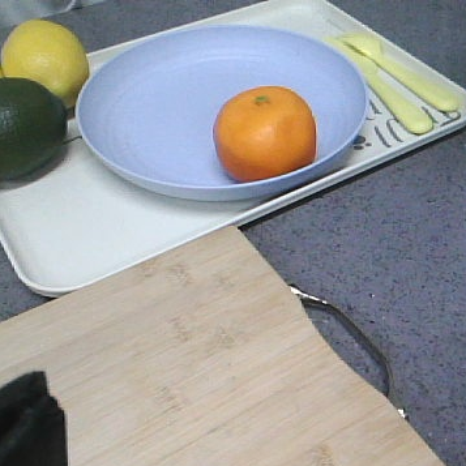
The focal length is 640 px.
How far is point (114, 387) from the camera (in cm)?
34.3
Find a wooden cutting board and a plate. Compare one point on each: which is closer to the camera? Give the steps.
Wooden cutting board: pixel (219, 423), depth ≈ 32.8 cm
Plate: pixel (148, 110), depth ≈ 54.3 cm
Depths: 32.8 < 54.3
Closer: wooden cutting board
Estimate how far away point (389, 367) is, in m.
0.365
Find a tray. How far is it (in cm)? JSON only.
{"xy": [77, 225], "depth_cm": 44.6}
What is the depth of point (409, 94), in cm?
54.9
